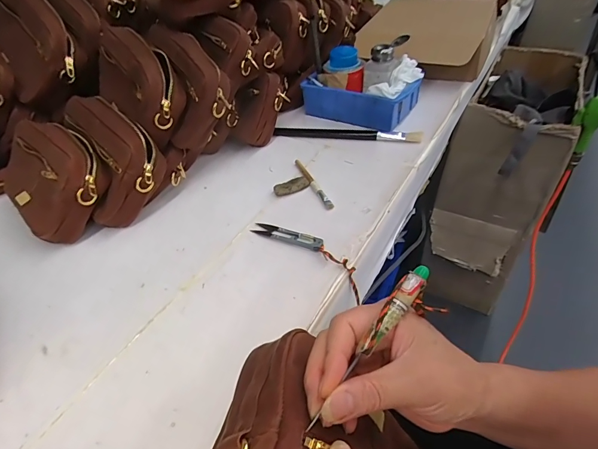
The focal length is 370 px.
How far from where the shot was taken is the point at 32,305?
0.429 m

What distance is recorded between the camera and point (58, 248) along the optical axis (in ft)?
1.647

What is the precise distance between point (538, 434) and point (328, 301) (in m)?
0.206

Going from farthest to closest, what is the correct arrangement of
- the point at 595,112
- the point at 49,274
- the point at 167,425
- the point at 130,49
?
the point at 595,112, the point at 130,49, the point at 49,274, the point at 167,425

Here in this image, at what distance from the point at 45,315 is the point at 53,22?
0.448 metres

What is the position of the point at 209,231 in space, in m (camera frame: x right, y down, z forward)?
(-0.123, 0.009, 0.510)

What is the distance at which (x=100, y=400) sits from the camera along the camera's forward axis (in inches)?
13.57

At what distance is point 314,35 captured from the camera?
0.695 meters

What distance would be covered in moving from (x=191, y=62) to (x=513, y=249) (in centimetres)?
93.8

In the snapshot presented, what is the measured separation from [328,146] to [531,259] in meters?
0.753

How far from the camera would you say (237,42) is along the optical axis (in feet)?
1.817

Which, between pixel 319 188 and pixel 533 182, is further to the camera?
pixel 533 182

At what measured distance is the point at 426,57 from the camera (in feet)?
3.116

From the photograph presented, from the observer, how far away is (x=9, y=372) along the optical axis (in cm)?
37.3

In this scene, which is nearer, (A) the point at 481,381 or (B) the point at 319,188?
(A) the point at 481,381

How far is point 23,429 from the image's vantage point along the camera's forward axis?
1.096ft

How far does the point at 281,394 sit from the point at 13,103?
0.637 metres

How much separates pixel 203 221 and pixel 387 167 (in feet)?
0.962

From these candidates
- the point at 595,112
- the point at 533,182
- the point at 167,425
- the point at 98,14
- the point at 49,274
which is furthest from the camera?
the point at 533,182

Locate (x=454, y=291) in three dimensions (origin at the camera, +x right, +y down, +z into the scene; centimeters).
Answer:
(54.2, 23.5, 129.2)

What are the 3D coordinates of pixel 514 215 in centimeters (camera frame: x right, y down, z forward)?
(58.1, -2.5, 99.7)

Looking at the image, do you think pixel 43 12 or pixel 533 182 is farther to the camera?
pixel 533 182

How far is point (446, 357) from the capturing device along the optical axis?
227mm
